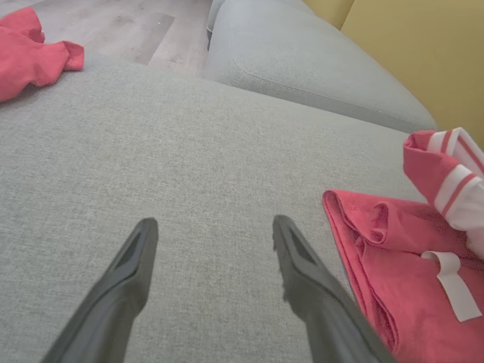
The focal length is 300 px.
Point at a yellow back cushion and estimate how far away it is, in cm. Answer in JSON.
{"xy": [462, 47], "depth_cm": 75.4}
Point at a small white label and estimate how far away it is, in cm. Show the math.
Position in the image: (453, 284)
Edges: (436, 252), (474, 317)
Apparent span = sqrt((474 - 436)**2 + (317 - 252)**2) = 75 px
Actual span ~ 5.1 cm
Distance = focal length * actual span / apparent span = 300 * 5.1 / 75 = 20.4 cm
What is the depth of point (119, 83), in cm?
34.3
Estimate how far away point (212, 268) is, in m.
0.192
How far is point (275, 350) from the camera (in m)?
0.169
